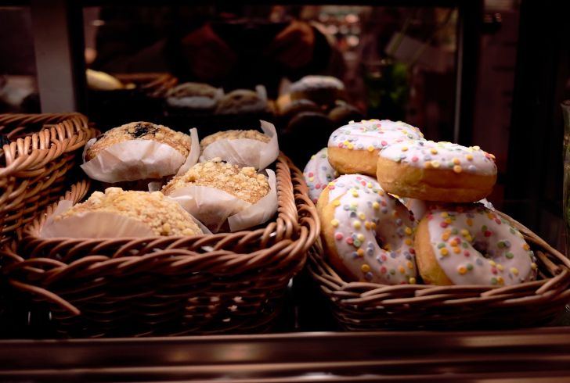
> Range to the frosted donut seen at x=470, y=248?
0.573 meters.
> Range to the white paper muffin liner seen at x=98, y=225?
0.566 meters.
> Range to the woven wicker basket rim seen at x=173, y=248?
0.539 meters.
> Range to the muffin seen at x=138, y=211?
0.581 meters.
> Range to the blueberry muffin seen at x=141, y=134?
0.705 meters.
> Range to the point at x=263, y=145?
0.716 meters.
